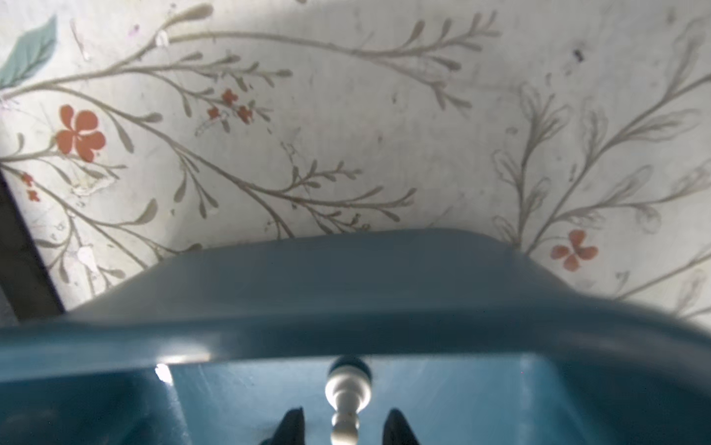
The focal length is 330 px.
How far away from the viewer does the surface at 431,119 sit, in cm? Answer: Around 9.3cm.
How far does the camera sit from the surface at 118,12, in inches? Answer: The surface at 118,12 sits about 3.5in away.
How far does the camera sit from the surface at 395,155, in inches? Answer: Looks like 3.8in.
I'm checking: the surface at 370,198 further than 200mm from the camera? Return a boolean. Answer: false
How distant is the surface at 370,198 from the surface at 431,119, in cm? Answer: About 2.6cm apart.
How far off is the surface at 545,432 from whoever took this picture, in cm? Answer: Looks like 11.0cm.
